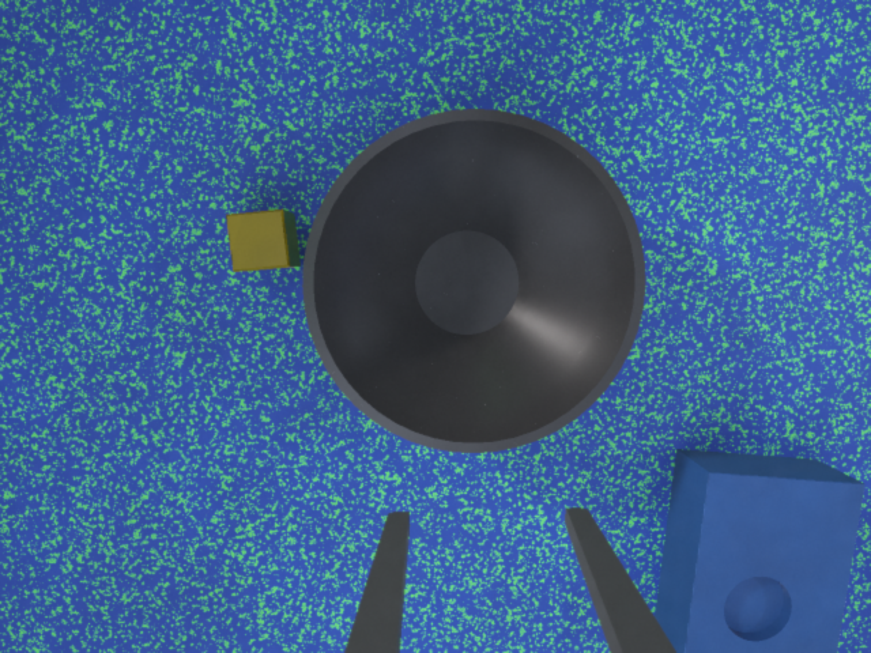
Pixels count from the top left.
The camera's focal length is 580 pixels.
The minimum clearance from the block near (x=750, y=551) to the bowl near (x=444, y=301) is 7.5 centimeters.
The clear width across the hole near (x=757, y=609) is 3.6 centimeters.
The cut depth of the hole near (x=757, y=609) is 0.7 centimeters.
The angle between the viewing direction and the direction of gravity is 6°.
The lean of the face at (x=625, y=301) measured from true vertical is 36°.
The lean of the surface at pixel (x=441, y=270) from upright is 90°.
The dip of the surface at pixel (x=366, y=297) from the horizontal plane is 45°.
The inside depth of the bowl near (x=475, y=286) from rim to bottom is 4.7 centimeters.
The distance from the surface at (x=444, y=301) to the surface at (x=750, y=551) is 20.4 centimeters.
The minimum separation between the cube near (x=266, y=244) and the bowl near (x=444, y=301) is 2.3 centimeters.
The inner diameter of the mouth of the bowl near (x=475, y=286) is 14.8 centimeters.
